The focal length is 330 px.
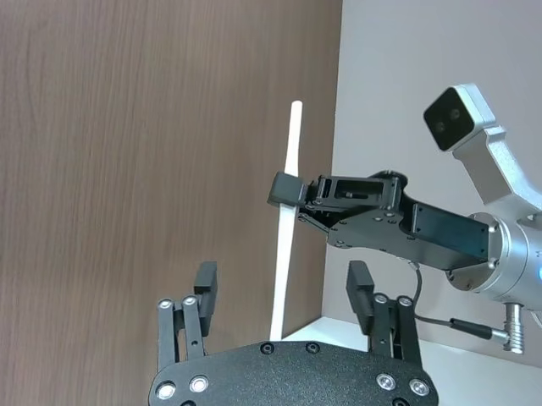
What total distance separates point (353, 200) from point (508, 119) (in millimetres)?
630

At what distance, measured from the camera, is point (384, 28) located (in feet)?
2.49

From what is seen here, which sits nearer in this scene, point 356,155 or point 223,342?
point 223,342

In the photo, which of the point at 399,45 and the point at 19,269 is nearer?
the point at 19,269

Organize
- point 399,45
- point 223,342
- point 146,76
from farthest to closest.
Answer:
point 399,45
point 223,342
point 146,76

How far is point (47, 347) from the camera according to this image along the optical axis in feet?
0.96

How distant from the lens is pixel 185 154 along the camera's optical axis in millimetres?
416

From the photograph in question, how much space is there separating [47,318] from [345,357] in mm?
286

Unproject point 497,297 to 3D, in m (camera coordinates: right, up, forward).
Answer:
(0.153, -0.062, 0.221)

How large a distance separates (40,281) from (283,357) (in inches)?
10.29

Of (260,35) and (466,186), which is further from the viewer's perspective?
(466,186)

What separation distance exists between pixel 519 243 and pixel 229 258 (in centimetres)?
37.2

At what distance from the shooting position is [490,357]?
676mm

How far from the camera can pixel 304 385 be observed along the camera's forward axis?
10.8 centimetres

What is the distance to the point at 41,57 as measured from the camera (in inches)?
10.62

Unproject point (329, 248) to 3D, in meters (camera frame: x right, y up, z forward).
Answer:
(0.144, -0.107, 0.819)

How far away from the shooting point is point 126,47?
33.6 centimetres

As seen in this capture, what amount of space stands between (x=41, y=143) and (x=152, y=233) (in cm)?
14.7

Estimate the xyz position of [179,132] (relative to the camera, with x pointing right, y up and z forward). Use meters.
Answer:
(-0.111, 0.088, 0.405)

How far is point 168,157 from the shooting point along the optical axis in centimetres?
39.4

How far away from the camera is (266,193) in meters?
0.58

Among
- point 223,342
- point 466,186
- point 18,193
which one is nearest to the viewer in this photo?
point 18,193

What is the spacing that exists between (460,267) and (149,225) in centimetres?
30.6
